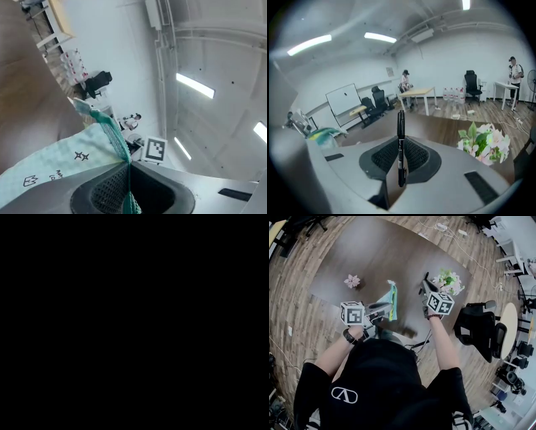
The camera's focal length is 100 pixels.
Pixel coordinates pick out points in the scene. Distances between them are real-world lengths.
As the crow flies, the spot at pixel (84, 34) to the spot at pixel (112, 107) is 2.61 m.
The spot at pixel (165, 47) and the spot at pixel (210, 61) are 1.38 m apart.
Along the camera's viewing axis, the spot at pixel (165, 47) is 2.89 m out.
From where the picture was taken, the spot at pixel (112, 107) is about 3.75 m away.
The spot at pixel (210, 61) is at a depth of 2.30 m.
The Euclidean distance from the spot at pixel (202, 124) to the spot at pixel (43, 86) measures 4.67 m.
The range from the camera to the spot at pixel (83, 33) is 2.40 m.
